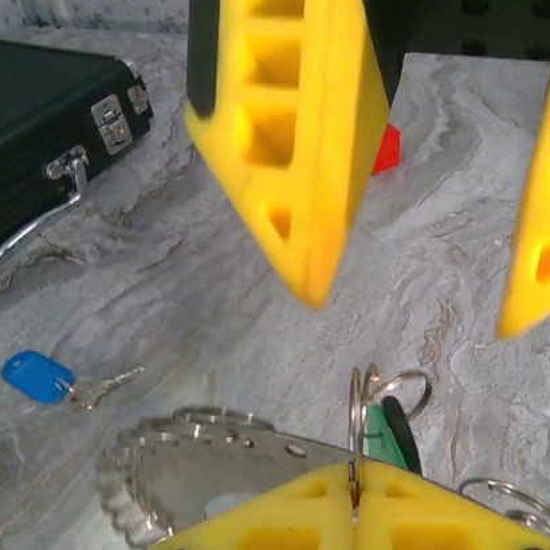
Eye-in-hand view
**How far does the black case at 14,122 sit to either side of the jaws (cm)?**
23 left

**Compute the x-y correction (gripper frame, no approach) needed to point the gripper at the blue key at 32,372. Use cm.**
17 left and 9 down

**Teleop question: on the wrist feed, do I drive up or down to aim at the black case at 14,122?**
up

